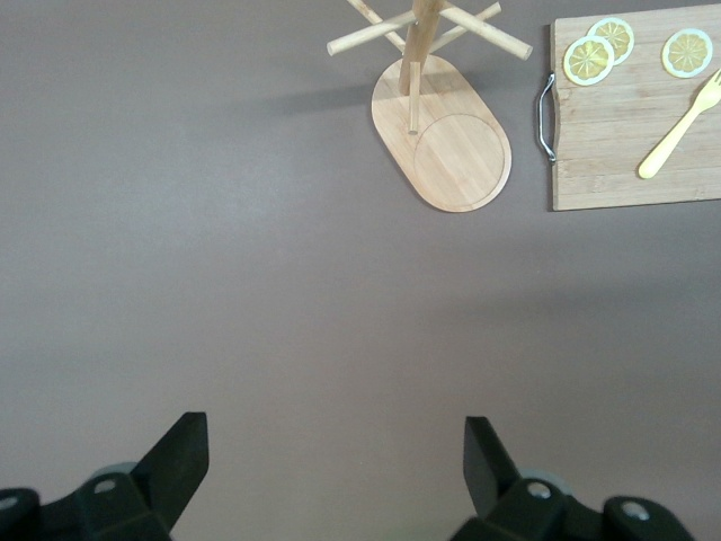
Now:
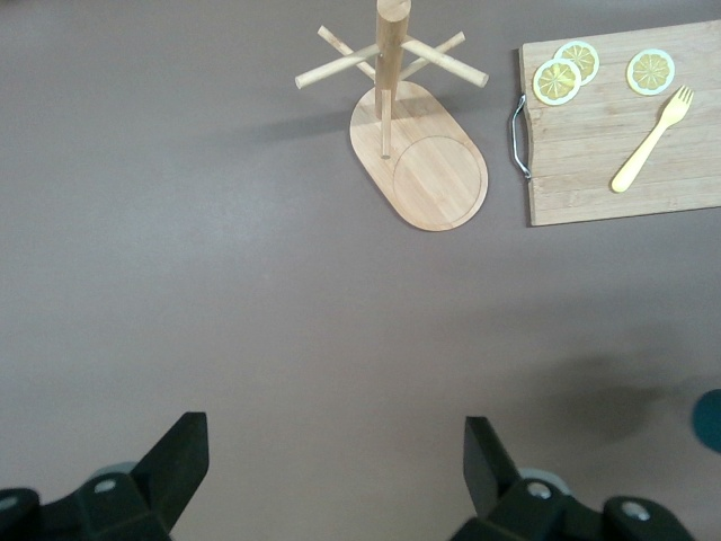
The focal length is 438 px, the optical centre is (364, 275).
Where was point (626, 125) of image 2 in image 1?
[658, 109]
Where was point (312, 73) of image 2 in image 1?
[345, 40]
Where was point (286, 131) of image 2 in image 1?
[305, 103]
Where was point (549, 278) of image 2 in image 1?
[568, 265]
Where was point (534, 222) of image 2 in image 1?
[556, 207]
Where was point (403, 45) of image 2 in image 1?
[442, 12]
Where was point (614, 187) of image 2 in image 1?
[641, 173]
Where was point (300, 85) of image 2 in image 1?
[332, 51]
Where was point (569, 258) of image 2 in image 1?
[589, 245]
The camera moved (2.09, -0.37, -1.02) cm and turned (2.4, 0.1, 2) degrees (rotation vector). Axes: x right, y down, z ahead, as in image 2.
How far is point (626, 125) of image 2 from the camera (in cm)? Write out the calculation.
Same point in image 1: (658, 109)
Lens distortion: small
With the camera's turn undone = (658, 109) rotated by (-2.4, -0.1, -2) degrees = (647, 120)
Parallax in x = 647 − 626 = 21 px
Pixels from centre = 647 − 364 = 283 px
Depth = (focal length × move right − pixels from centre × move ahead) / parallax = (438 × 2.09 − 283 × (-1.02)) / 21 = (915.42 − (-288.66)) / 21 = 1204.08 / 21 = 57.3 cm
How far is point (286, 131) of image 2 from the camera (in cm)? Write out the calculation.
Same point in image 1: (305, 103)
Lens distortion: small
With the camera's turn undone = (305, 103) rotated by (-2.4, -0.1, -2) degrees = (300, 126)
Parallax in x = 300 − 286 = 14 px
Pixels from centre = 300 − 364 = -64 px
Depth = (focal length × move right − pixels from centre × move ahead) / parallax = (438 × 2.09 − (-64) × (-1.02)) / 14 = (915.42 − 65.28) / 14 = 850.14 / 14 = 60.7 cm
